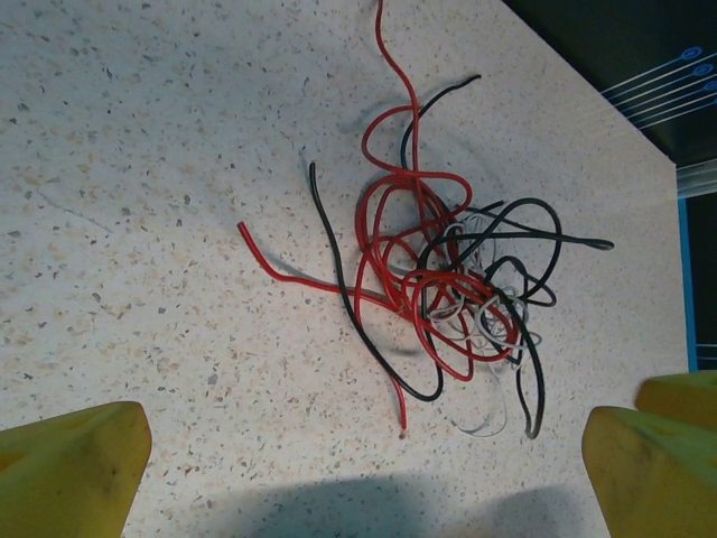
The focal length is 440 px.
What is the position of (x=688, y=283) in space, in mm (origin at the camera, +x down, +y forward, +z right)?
(22, 642, 491)

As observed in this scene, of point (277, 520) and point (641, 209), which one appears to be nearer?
point (277, 520)

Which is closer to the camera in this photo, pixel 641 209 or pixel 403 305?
pixel 403 305

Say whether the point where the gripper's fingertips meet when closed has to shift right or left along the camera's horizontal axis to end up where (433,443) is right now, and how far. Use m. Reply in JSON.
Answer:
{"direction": "right", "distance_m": 0.047}

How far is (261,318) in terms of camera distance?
0.218 metres

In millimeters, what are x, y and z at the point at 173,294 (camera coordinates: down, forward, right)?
(12, 194, -83)

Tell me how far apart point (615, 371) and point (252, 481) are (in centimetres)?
40.0

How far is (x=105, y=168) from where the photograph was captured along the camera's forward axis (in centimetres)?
18.2

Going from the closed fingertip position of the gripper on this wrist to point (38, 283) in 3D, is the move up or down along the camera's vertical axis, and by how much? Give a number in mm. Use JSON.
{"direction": "up", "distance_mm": 29}

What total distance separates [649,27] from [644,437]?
19.40 inches

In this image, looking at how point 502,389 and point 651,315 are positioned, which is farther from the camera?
point 651,315

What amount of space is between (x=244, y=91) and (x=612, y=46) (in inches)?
16.29

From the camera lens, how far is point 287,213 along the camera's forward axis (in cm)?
23.4

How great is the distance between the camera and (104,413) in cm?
8.4

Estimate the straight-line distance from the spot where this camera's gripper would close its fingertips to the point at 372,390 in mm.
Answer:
166

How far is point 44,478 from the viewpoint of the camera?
66 millimetres

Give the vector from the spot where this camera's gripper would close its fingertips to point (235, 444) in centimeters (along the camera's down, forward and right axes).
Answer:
(4.8, 11.0, -5.9)

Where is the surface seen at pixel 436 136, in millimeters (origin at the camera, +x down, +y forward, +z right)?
(-96, 316, 57)

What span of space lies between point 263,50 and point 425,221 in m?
0.138

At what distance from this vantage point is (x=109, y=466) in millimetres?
82

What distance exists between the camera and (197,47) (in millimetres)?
213

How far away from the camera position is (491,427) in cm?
31.7

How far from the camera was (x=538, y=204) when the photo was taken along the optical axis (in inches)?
15.14

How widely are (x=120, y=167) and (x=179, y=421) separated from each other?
11.3cm

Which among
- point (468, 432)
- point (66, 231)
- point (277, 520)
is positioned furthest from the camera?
point (468, 432)

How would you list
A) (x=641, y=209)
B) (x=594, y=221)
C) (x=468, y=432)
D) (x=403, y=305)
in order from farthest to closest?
1. (x=641, y=209)
2. (x=594, y=221)
3. (x=468, y=432)
4. (x=403, y=305)
